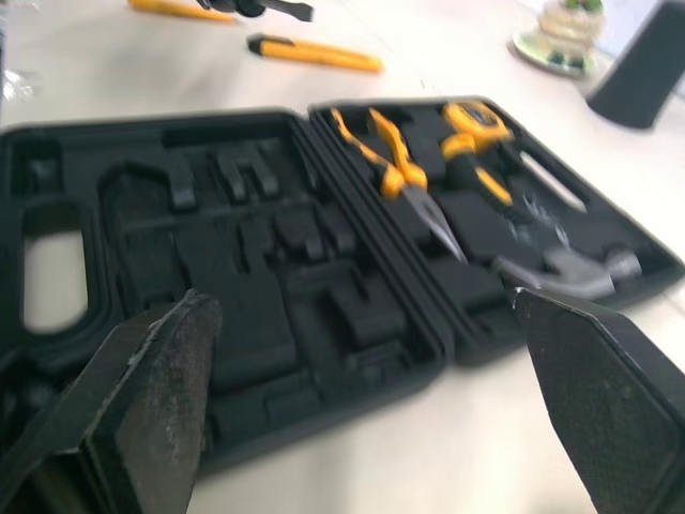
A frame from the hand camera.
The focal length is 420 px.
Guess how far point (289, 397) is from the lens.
7.1 in from the camera.
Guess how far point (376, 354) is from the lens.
7.8 in from the camera.
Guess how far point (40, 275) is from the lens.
8.2 in from the camera.
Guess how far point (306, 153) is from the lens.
11.2 in from the camera.
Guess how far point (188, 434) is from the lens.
3.0 in from the camera.
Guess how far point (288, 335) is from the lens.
7.6 in from the camera.
